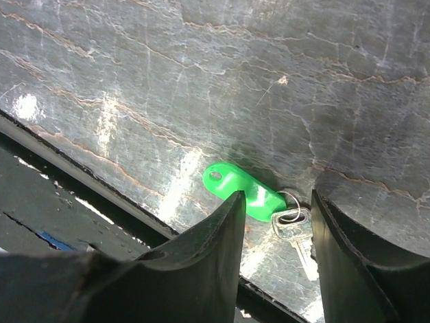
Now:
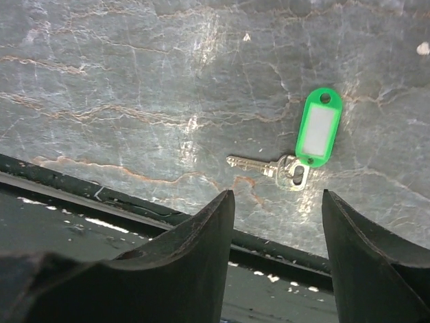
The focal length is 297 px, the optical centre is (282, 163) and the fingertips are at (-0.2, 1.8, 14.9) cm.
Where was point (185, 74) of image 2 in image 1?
[201, 97]
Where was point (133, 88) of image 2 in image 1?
[141, 92]
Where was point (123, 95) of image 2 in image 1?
[129, 95]
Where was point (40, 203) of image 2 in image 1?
[34, 168]
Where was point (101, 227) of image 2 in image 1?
[89, 210]
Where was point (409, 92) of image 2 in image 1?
out of view
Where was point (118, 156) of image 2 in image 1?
[115, 153]
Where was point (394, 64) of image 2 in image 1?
out of view
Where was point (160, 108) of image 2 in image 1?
[166, 123]
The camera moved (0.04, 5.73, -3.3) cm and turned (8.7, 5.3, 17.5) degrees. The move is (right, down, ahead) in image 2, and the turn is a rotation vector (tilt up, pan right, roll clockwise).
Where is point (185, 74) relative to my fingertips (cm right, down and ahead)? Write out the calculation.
Match in image 1: (201, 97)
Lens distortion: small
With the camera's turn undone = (201, 97) rotated by (-8.7, -5.3, -17.5) degrees = (163, 173)
Shift in y = 173 - 74 = 99 px
Pixels from centre = 173 - 163 = 10 px
Depth = (focal length · move down - pixels from centre · move ahead) / shift = (297 · 5.73 - 10 · (-3.3)) / 99 = (1701.81 - (-33)) / 99 = 1734.81 / 99 = 17.5 cm
Right of the camera = (x - centre x) · depth / focal length = (185 - 282) · 17.5 / 297 = -5.7 cm
Down from the camera = (y - centre y) · depth / focal length = (74 - 163) · 17.5 / 297 = -5.2 cm
Offset = (right, down, depth) - fingertips = (-5.7, -5.2, 17.5) - (-0.2, 1.8, 14.9) = (-5.5, -7.0, 2.6) cm
Between the fingers? no
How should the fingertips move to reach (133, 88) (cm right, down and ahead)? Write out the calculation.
Match in image 1: (141, 92)
Lens distortion: small
With the camera's turn undone = (141, 92) rotated by (-8.7, -5.3, -17.5) degrees = (99, 186)
Shift in y = 186 - 88 = 98 px
Pixels from centre = 186 - 163 = 23 px
Depth = (focal length · move down - pixels from centre · move ahead) / shift = (297 · 5.73 - 23 · (-3.3)) / 98 = (1701.81 - (-75.9)) / 98 = 1777.71 / 98 = 18.1 cm
Right of the camera = (x - centre x) · depth / focal length = (133 - 282) · 18.1 / 297 = -9.1 cm
Down from the camera = (y - centre y) · depth / focal length = (88 - 163) · 18.1 / 297 = -4.6 cm
Offset = (right, down, depth) - fingertips = (-9.1, -4.6, 18.1) - (-0.2, 1.8, 14.9) = (-8.9, -6.4, 3.2) cm
Between the fingers? no
